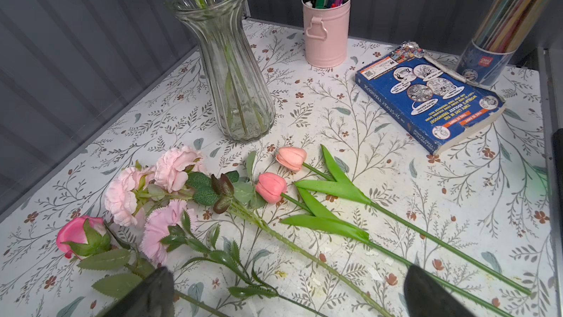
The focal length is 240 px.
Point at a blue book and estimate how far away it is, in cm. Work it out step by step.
Position in the image: (442, 109)
Opposite edges: (390, 53), (474, 133)
Span in the image = √((474 - 390)² + (133 - 53)²) = 116 px
Actual span ≈ 19.6 cm
Depth = focal length · actual span / span in the image = 240 · 19.6 / 116 = 40.6 cm
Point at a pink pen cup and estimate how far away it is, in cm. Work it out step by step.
Position in the image: (325, 22)
Opposite edges: (304, 31), (348, 29)
Span in the image = √((348 - 304)² + (31 - 29)²) = 44 px
Actual span ≈ 8.5 cm
Depth = focal length · actual span / span in the image = 240 · 8.5 / 44 = 46.4 cm
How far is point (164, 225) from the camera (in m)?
0.295
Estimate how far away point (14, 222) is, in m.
0.373
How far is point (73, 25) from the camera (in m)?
0.415
